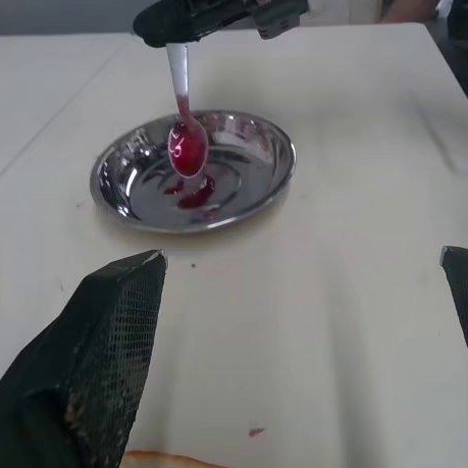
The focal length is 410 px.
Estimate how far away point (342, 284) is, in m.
0.220
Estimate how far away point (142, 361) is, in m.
0.081
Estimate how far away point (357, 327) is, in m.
0.201
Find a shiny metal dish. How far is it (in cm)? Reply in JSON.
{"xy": [137, 187], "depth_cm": 28.7}
